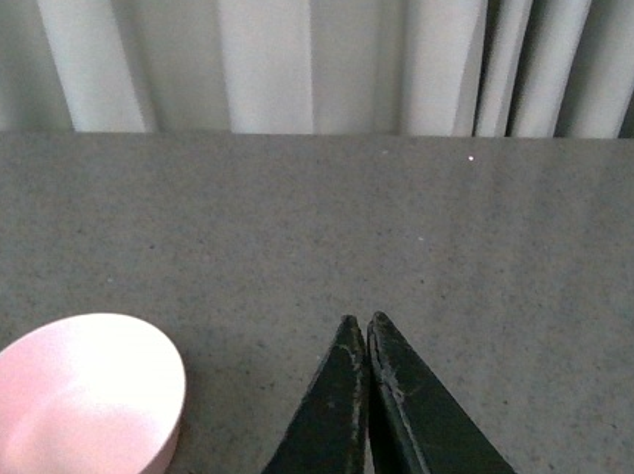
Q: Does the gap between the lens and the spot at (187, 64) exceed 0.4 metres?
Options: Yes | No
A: Yes
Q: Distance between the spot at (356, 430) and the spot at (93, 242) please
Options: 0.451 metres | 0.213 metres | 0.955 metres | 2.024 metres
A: 0.451 metres
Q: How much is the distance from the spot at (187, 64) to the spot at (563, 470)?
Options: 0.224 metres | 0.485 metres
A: 0.485 metres
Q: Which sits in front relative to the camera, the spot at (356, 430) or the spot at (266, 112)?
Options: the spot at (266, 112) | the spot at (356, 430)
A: the spot at (356, 430)
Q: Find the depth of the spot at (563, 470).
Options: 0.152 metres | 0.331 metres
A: 0.331 metres
